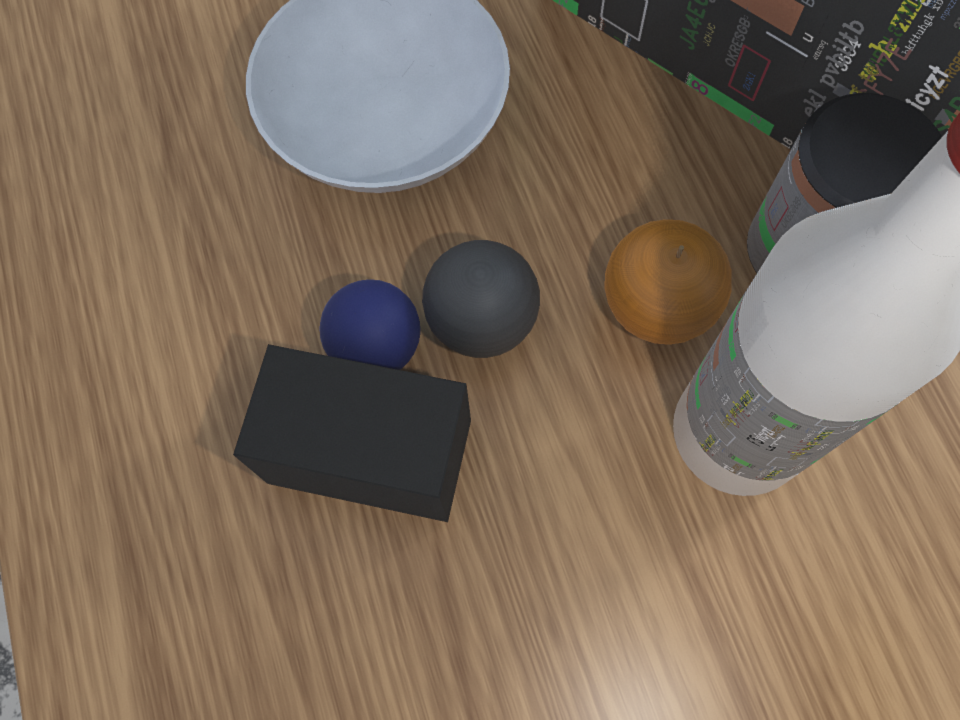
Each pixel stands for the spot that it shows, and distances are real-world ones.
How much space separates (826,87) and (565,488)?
0.273 m

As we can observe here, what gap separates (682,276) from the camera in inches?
18.51

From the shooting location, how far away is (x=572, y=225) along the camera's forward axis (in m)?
0.554

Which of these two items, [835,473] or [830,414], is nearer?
[830,414]

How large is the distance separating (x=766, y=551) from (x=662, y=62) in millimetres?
320

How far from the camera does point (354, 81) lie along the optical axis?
1.935 ft

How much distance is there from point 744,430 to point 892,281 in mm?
133

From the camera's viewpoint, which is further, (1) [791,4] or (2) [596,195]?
(2) [596,195]

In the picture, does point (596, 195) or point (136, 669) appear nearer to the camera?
point (136, 669)

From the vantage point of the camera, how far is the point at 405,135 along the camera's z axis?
0.575 metres

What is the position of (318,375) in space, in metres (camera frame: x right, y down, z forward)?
(-0.082, 0.008, 0.450)

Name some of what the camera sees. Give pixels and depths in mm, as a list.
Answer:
- bowl (377, 88): 588 mm

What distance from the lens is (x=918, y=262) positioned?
273 mm

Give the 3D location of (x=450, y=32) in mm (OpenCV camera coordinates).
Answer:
(-19, -213, 576)

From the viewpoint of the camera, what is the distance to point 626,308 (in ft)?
1.595

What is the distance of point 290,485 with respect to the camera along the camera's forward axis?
0.489m

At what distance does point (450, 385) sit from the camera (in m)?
0.446

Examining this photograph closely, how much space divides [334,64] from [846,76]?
1.039 feet
